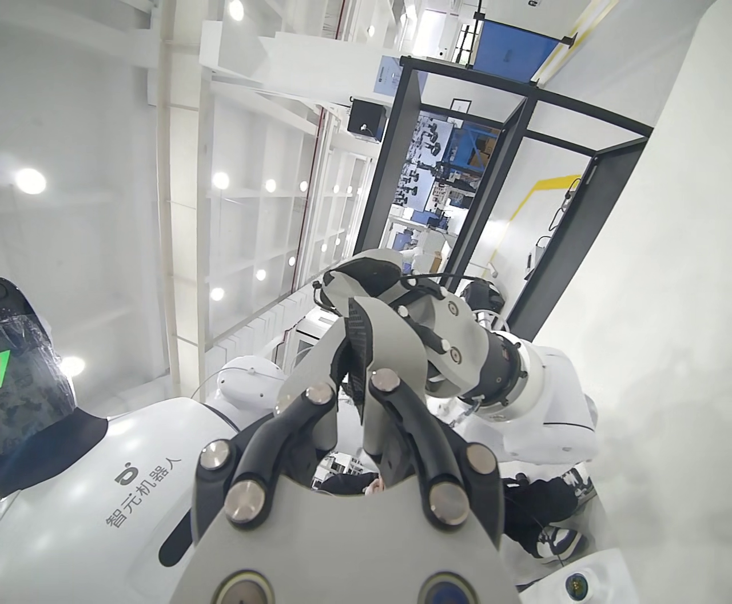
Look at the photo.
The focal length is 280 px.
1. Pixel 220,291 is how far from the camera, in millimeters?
3544 mm
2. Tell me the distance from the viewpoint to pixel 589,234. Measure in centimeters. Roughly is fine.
80 cm
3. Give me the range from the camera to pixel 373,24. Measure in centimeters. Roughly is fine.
397 cm
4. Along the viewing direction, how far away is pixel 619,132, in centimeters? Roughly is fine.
141 cm
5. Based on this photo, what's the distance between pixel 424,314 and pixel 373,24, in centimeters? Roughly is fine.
564 cm
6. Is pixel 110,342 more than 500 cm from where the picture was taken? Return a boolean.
false
